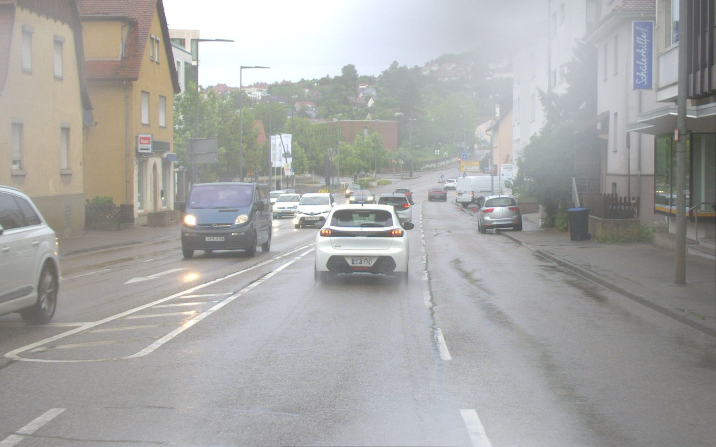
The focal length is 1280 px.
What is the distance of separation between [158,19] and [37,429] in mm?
50024

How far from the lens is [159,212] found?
190ft

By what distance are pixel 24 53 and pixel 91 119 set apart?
23.6ft

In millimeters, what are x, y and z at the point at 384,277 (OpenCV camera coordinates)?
(498, 990, 21782)

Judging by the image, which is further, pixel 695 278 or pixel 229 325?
pixel 695 278

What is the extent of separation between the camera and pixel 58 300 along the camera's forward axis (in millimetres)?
15538

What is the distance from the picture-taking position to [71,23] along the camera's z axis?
43558mm

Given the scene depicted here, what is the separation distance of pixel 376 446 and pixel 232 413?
1628mm

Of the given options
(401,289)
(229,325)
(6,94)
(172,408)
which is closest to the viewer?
(172,408)

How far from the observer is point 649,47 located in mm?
37095

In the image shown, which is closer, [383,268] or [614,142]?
[383,268]

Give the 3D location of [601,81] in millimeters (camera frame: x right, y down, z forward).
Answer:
(10329, -5738, 53718)

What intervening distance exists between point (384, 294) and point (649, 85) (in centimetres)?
1810

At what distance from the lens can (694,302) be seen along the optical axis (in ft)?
62.5

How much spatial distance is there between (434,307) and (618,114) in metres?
33.0

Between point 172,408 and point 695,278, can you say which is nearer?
point 172,408

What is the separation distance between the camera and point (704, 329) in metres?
15.6

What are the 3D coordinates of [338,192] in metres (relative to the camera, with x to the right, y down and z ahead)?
(-0.82, -1.28, 61.53)

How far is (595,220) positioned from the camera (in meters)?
42.2

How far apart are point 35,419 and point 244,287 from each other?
13277mm

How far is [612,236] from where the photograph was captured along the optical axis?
41020 millimetres

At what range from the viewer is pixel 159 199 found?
57.7 metres

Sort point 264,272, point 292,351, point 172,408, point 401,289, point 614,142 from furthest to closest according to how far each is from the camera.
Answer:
1. point 614,142
2. point 264,272
3. point 401,289
4. point 292,351
5. point 172,408
